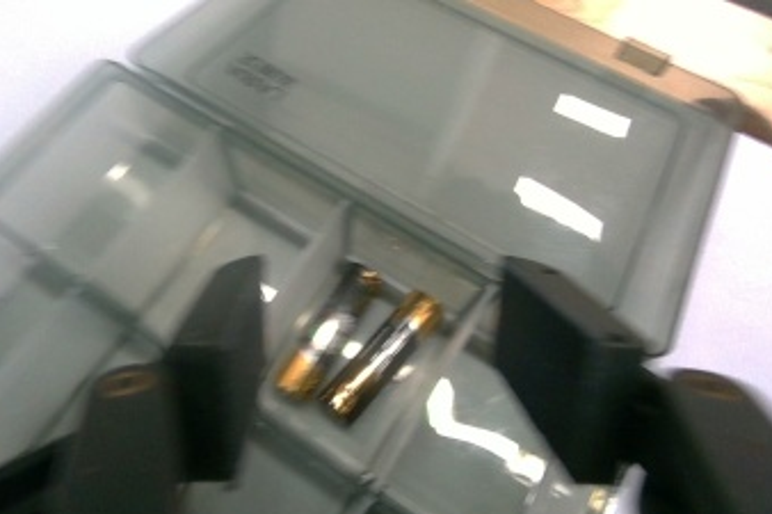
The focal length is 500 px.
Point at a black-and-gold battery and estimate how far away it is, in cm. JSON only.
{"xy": [357, 382], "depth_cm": 15.8}
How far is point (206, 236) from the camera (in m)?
0.185
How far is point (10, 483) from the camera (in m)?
0.060
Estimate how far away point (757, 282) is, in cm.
18.0
